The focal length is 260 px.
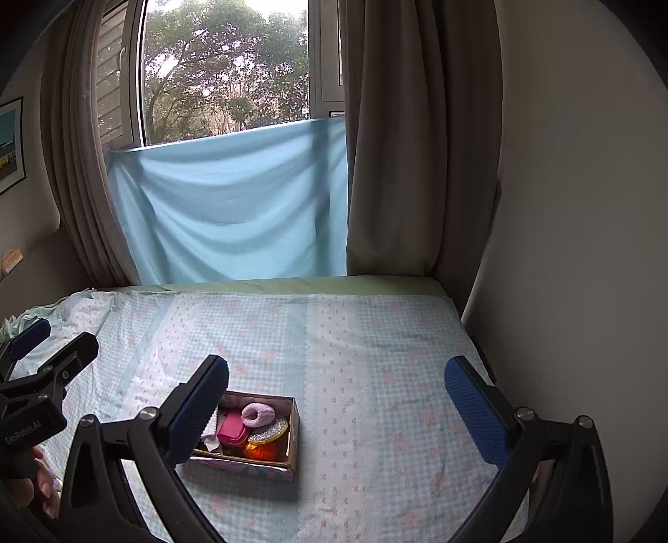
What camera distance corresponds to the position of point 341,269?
1.287m

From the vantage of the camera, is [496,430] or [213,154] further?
[213,154]

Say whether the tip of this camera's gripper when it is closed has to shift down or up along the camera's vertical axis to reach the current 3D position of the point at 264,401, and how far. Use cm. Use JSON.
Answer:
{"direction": "down", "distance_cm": 23.5}

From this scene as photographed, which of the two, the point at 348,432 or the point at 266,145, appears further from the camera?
the point at 266,145

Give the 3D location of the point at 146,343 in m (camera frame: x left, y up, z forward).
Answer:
(0.712, -0.218, 0.759)

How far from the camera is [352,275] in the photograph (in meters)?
1.115

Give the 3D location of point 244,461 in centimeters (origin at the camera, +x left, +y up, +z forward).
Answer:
(18.5, -35.8, 41.0)

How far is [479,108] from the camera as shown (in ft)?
2.029

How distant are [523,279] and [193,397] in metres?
0.898

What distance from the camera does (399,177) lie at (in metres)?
0.799

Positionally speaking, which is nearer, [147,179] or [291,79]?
[291,79]

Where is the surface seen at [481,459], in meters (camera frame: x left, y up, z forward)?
(-0.360, -0.426, 0.444)

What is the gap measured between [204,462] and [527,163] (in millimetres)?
1209

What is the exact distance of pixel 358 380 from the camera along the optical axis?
0.678 m

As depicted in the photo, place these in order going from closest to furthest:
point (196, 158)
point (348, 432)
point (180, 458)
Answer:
point (180, 458), point (348, 432), point (196, 158)

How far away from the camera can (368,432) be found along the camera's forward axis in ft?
1.819

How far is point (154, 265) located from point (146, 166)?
1.962ft

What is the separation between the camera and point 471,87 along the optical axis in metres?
0.579

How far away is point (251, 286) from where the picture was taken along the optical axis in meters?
1.019

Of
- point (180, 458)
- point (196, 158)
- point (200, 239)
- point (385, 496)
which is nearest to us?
point (180, 458)

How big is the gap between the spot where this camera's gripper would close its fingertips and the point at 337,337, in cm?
68.5

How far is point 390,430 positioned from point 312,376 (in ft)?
0.877

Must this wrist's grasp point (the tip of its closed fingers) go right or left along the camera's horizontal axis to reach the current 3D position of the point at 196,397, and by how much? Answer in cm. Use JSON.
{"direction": "left", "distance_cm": 5.4}

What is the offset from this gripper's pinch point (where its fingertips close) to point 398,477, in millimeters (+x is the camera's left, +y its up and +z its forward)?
(-143, -398, 321)

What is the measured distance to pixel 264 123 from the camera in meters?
0.892

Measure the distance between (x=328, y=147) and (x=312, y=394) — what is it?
917mm

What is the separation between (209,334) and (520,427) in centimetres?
91.1
